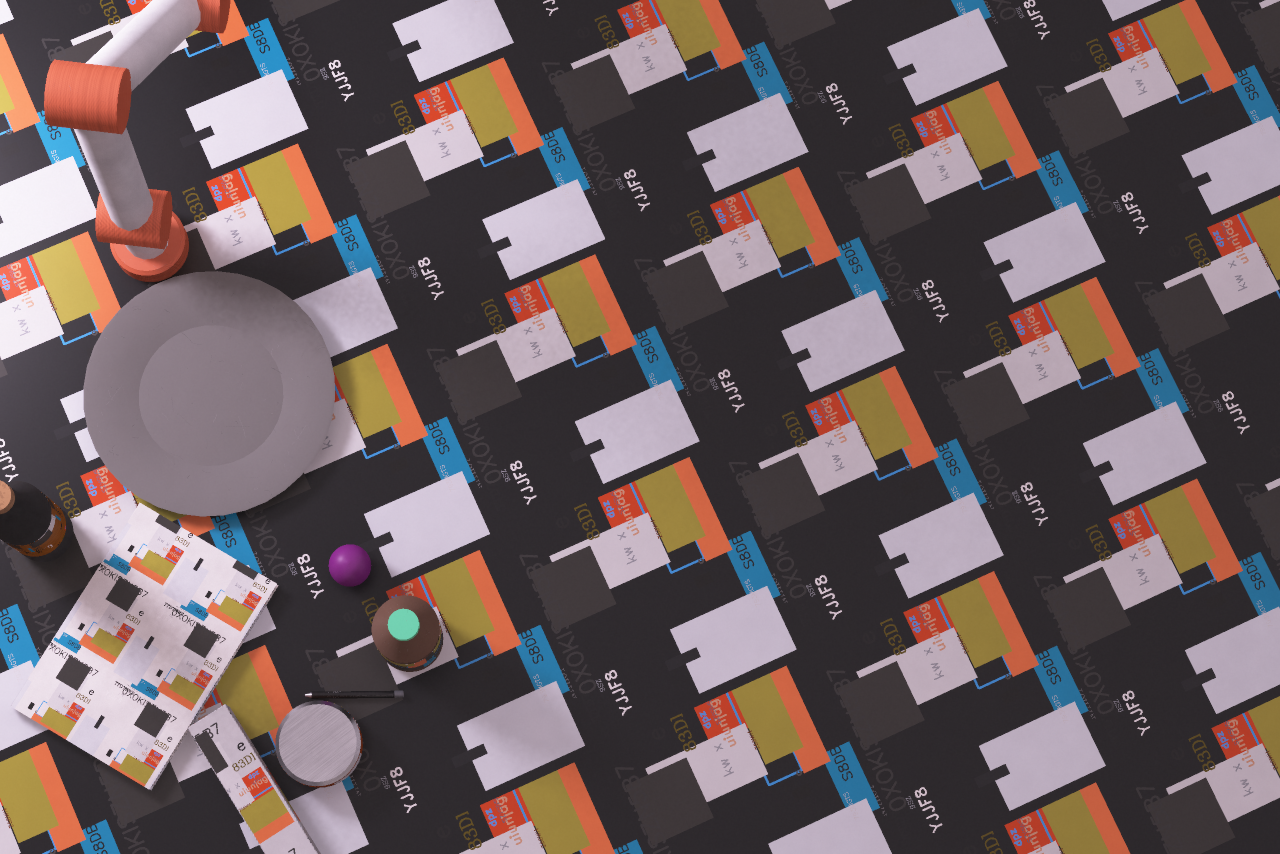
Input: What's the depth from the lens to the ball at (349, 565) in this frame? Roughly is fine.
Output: The ball at (349, 565) sits about 2.5 m away.
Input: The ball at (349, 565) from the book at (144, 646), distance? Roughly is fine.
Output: Around 0.2 m.
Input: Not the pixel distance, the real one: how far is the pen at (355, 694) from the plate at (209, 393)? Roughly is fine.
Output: Roughly 0.3 m.
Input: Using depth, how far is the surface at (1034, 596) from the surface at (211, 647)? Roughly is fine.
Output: That's roughly 0.8 m.
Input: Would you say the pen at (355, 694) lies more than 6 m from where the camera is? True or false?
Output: false
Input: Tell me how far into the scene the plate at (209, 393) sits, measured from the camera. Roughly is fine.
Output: Depth: 2.6 m.
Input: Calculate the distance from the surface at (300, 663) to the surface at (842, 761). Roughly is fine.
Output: About 0.6 m.
